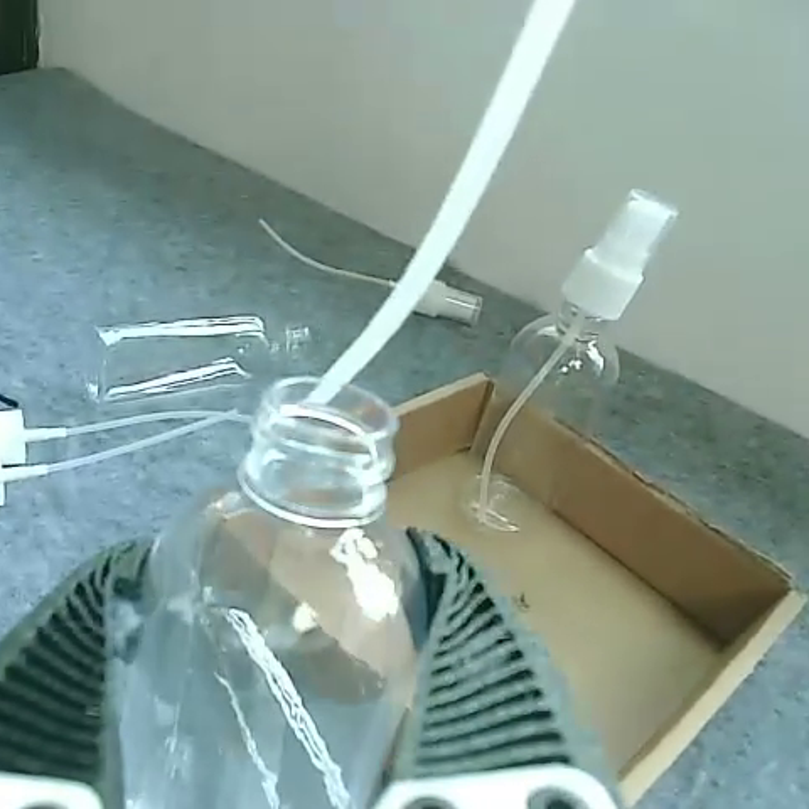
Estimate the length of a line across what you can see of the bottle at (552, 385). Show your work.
True size: about 14.9 cm
Opposite edges: (485, 525), (645, 194)
Size in pixels = sqrt((645 - 485)^2 + (525 - 194)^2) = 368 px
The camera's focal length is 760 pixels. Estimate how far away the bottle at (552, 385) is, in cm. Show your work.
Depth = focal length * true size / size in pixels = 760 * 14.9 / 368 = 30.8 cm
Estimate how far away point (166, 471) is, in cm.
32.7
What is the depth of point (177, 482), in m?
0.323
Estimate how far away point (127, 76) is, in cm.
64.6
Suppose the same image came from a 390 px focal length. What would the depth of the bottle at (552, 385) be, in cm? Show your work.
Depth = focal length * true size / size in pixels = 390 * 14.9 / 368 = 15.8 cm
